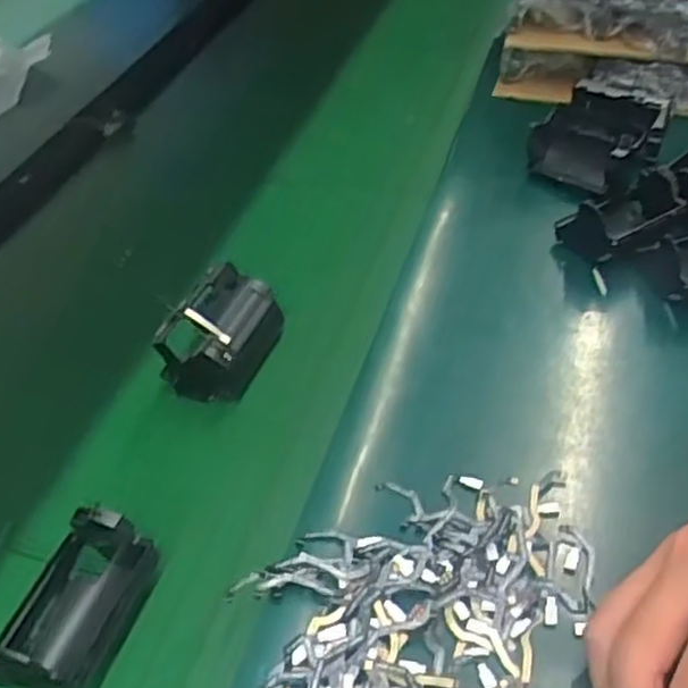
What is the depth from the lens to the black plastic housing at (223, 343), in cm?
44.4
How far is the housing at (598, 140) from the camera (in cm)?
55.8
